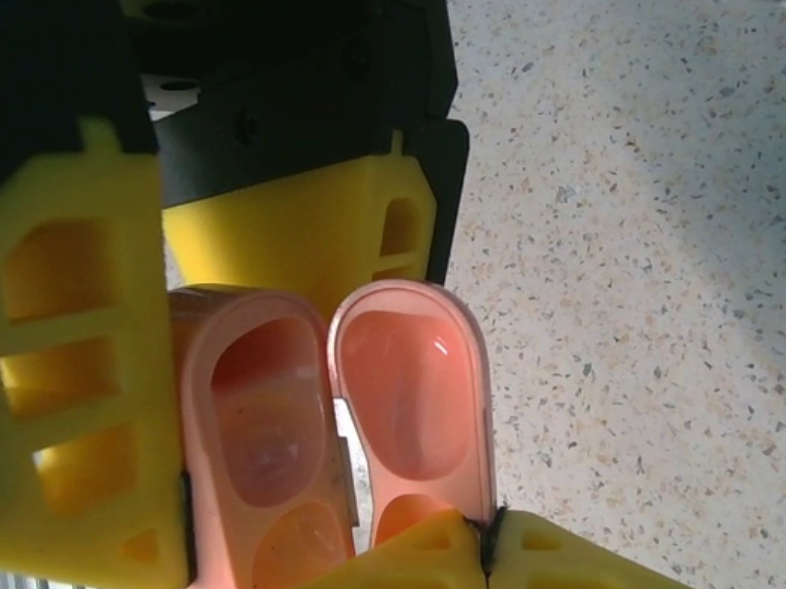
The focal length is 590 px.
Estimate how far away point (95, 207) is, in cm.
5.5
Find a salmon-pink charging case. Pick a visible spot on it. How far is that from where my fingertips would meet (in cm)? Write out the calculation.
Where the fingertips would meet: pixel (489, 544), depth ≈ 9.3 cm
Salmon-pink charging case: pixel (399, 356), depth ≈ 8.5 cm
Ahead = object depth - fingertip depth = 8.5 - 9.3 = -0.8 cm
Right of the fingertips ≈ -1.3 cm
Down from the fingertips ≈ -3.0 cm
Distance = √(ahead² + right² + down²) = √((-0.8)² + (-1.3)² + (-3.0)²) = 3.4 cm
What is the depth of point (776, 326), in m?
0.204
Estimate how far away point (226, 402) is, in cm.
8.1
